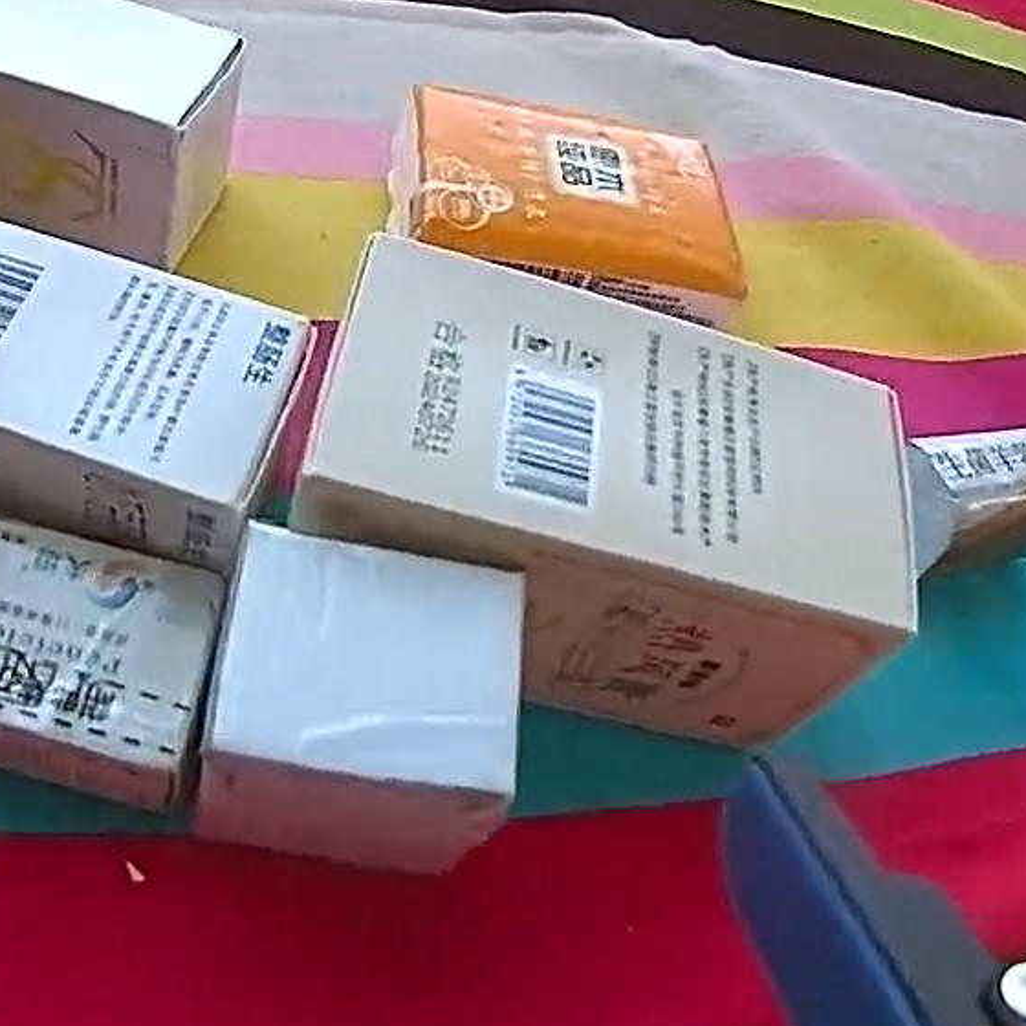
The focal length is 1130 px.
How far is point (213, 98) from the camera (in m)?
0.212
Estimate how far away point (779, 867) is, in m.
0.096
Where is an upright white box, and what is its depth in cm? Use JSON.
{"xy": [41, 98], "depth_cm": 20.5}
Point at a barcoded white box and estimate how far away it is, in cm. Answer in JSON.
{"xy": [77, 391], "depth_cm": 16.4}
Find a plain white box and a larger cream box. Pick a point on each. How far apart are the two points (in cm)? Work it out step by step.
Plain white box: pixel (361, 693), depth ≈ 14.1 cm
Larger cream box: pixel (609, 482), depth ≈ 15.9 cm
Difference across the image ≈ 4.4 cm
Depth difference = 15.9 − 14.1 = 1.8 cm
Distance = √(difference across the image² + depth difference²) = √(4.4² + 1.8²) = 4.8 cm
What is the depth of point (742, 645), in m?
0.163
